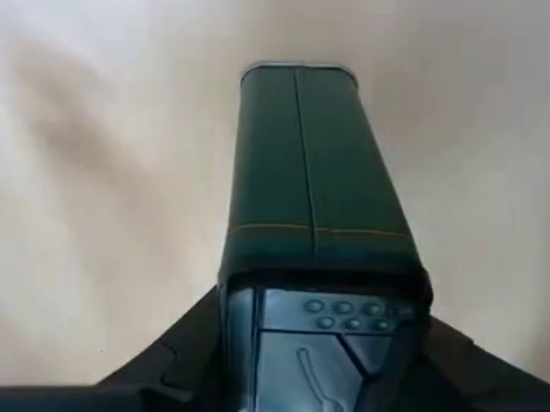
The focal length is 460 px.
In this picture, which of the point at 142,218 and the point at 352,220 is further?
the point at 142,218

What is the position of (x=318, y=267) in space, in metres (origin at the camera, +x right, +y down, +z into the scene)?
(0.006, 0.009, 0.065)

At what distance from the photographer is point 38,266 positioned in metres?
0.185

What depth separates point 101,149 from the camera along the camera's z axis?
0.161m

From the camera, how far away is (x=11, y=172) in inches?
6.49

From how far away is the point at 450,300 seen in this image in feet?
0.634

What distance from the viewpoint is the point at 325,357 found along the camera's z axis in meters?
0.070

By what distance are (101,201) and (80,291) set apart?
4.7cm

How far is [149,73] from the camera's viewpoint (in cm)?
14.9

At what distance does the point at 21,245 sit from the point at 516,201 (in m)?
0.194

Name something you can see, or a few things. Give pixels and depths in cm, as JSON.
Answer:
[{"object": "dark green boxy spice pack", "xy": [303, 166], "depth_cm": 8.8}]

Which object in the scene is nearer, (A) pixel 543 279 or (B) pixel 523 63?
(B) pixel 523 63

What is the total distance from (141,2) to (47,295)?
0.425ft

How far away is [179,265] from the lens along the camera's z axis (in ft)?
0.606

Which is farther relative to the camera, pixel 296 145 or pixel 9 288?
pixel 9 288

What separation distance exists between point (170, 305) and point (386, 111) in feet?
0.387

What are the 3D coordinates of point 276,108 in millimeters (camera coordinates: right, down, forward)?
(0, -23, 111)

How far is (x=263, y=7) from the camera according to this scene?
0.141m
